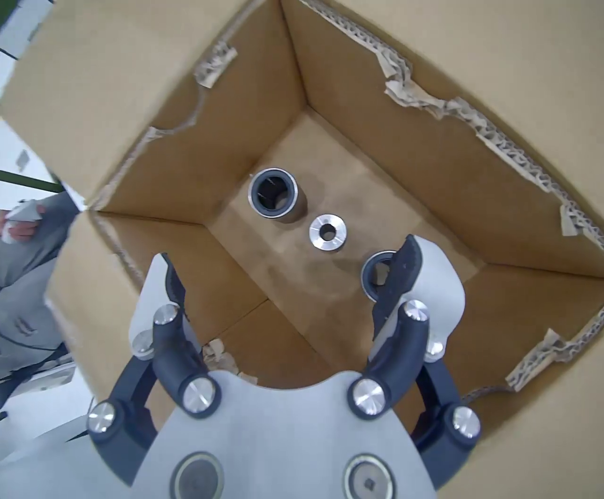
Question: For the darker collar seen at (364, 279) and point (485, 425), which is farther from the camera?
Answer: The darker collar seen at (364, 279)

Question: Where along the depth axis is the tall sleeve seen at (289, 210), counting from the camera? [centimetres]
Answer: 22.2 centimetres

Question: Does the camera see point (392, 59) from a shorter distance than point (67, 145)?
Answer: Yep

Question: Figure out whether point (265, 318) or point (148, 32) is nearer the camera.
Answer: Point (148, 32)

Question: Let me know the depth of point (230, 281). [centimetres]
Answer: 26.0 centimetres

Question: Camera distance of point (467, 467)? [centimetres]
Answer: 11.3 centimetres

